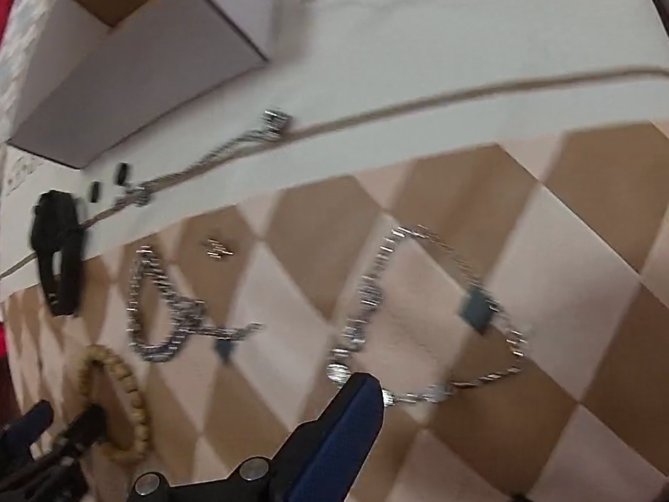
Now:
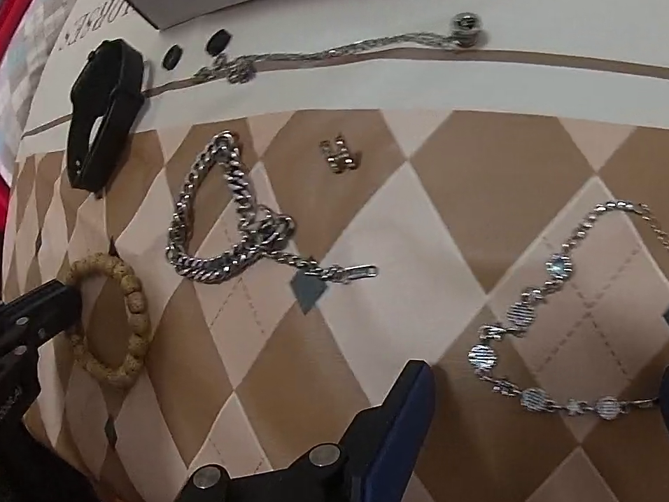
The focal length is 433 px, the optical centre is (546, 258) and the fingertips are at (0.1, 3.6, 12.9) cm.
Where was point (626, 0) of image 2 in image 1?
[399, 44]
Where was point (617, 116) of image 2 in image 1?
[397, 156]
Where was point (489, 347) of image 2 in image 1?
[341, 364]
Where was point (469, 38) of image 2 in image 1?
[280, 127]
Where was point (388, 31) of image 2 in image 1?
[229, 136]
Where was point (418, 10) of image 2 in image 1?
[248, 109]
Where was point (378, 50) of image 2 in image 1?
[226, 155]
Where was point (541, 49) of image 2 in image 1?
[334, 117]
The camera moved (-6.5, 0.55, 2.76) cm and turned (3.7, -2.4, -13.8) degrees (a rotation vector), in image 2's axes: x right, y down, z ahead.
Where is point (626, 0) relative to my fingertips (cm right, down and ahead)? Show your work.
In image 1: (399, 44)
Lens distortion: too large to triangulate
Depth ~ 14.2 cm
Right of the camera ~ 3.0 cm
Down from the camera ~ -9.8 cm
From the fingertips = (right, down, depth) - fingertips = (3.0, -9.8, 14.2) - (0.1, 3.6, 12.9) = (2.9, -13.4, 1.3) cm
If I closed now, would that point be between the fingertips? no
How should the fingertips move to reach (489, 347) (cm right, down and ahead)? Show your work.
In image 1: (341, 364)
Lens distortion: too large to triangulate
Depth ~ 12.4 cm
Right of the camera = (x - centre x) * depth / focal length = (489 - 546) * 12.4 / 433 = -1.6 cm
Down from the camera = (y - centre y) * depth / focal length = (347 - 258) * 12.4 / 433 = 2.5 cm
From the fingertips = (right, down, depth) - fingertips = (-1.6, 2.5, 12.4) - (0.1, 3.6, 12.9) = (-1.7, -1.1, -0.5) cm
If I closed now, would that point be between the fingertips? maybe
